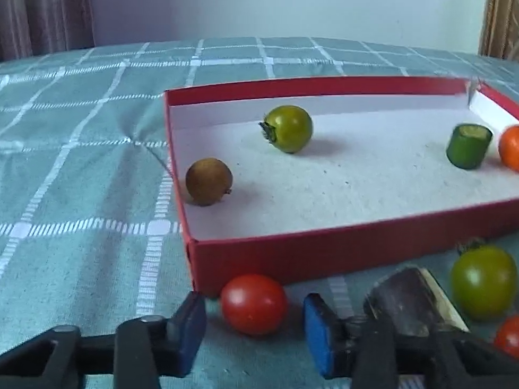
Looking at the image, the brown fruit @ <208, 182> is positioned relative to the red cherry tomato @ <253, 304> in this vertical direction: up.
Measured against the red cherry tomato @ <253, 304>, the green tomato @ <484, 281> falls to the right in the image.
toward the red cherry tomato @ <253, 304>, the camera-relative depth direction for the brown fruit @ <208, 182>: closer
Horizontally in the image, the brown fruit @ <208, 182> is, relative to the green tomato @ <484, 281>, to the left.
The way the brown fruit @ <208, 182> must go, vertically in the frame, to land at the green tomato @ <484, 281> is down.
